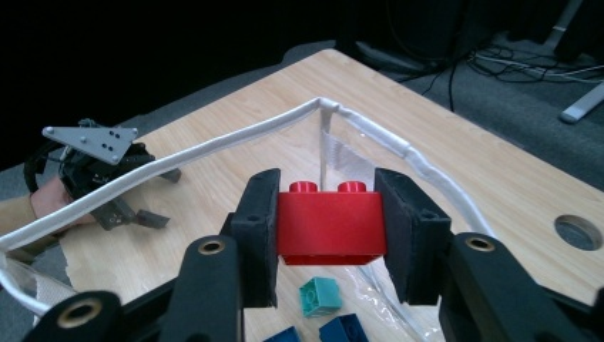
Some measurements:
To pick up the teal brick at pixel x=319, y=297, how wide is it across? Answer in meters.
A gripper closing on the teal brick at pixel x=319, y=297 needs an opening of about 0.045 meters.
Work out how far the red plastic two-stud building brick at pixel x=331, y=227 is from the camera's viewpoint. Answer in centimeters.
The estimated depth of the red plastic two-stud building brick at pixel x=331, y=227 from the camera is 9.2 centimeters.
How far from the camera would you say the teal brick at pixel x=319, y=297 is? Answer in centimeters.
Relative to the camera, the teal brick at pixel x=319, y=297 sits at a depth of 31.3 centimeters.
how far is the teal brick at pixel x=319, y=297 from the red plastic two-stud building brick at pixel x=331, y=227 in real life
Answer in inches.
The red plastic two-stud building brick at pixel x=331, y=227 and the teal brick at pixel x=319, y=297 sit about 9.7 inches from each other.
